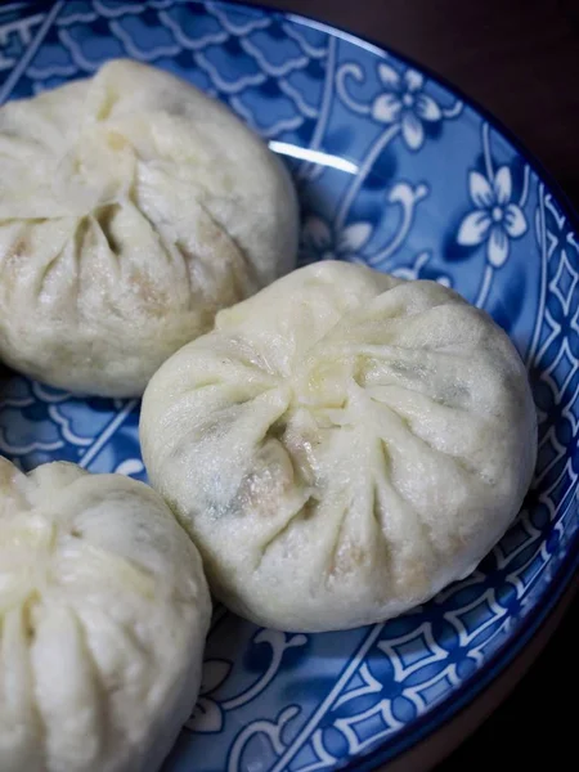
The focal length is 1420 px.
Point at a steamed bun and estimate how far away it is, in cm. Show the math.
Position in the image: (341, 447)
Endpoints: (167, 497), (526, 389)
Apparent span = √((526 - 167)² + (497 - 389)²) = 375 px
True span ≈ 7.8 cm
Distance = focal length · true span / apparent span = 1420 · 7.8 / 375 = 29.5 cm
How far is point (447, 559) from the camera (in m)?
0.291
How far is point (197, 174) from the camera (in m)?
0.340
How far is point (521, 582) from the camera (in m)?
0.306
